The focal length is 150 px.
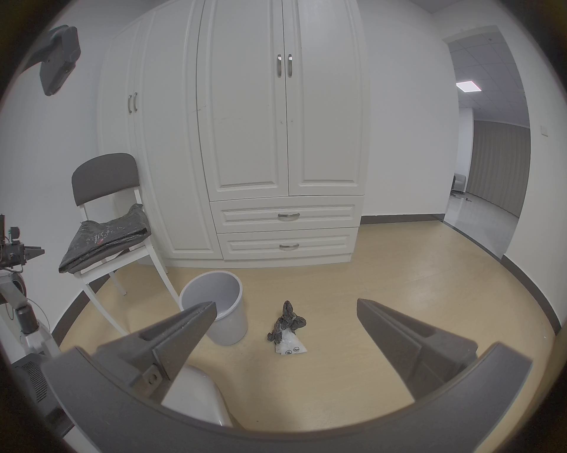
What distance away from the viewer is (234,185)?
2.288 feet

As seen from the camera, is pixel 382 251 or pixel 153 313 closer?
pixel 153 313

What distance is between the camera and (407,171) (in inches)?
47.26

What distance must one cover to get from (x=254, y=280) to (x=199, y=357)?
1.592ft

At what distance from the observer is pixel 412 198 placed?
1326 millimetres

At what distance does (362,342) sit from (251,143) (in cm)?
95.9

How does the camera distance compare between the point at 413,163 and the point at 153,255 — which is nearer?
the point at 153,255

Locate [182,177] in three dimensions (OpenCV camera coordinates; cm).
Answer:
(-50.2, -24.7, 65.9)

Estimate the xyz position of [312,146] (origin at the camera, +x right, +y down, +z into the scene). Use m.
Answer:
(0.132, -0.359, 0.630)

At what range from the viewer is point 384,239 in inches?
46.15

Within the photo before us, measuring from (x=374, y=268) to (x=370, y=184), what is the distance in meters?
0.80

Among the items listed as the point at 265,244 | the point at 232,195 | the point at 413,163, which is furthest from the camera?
the point at 413,163

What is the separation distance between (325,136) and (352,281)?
0.77 metres

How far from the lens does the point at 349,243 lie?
34.02 inches

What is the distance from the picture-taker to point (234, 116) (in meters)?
0.56

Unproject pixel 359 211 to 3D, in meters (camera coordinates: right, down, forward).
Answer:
(0.415, -0.084, 0.774)

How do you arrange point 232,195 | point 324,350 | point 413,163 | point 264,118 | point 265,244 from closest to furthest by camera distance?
point 324,350, point 264,118, point 232,195, point 265,244, point 413,163

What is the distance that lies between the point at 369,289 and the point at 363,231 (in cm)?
70.9

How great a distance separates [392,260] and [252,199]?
1.00 meters

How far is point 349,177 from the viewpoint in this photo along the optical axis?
69.5 centimetres

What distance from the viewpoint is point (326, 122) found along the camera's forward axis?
1.899ft

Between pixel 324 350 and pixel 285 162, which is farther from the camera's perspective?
pixel 285 162

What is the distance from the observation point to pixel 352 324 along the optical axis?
56.4cm
